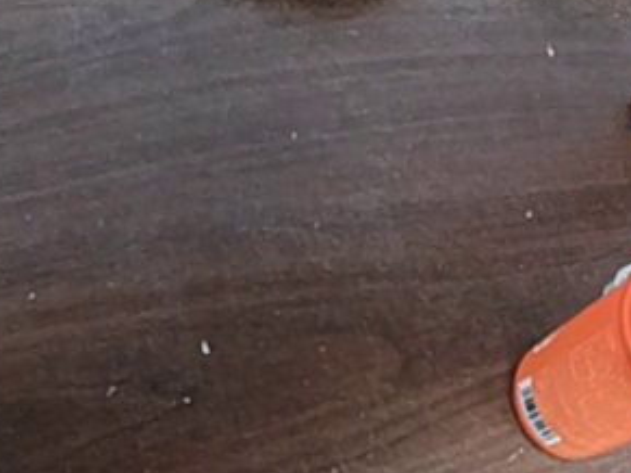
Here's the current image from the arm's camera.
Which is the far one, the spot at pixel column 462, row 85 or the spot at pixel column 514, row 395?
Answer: The spot at pixel column 462, row 85
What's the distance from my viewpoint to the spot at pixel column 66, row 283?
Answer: 27.5 cm
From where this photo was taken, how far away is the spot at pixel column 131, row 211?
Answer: 29.4 cm
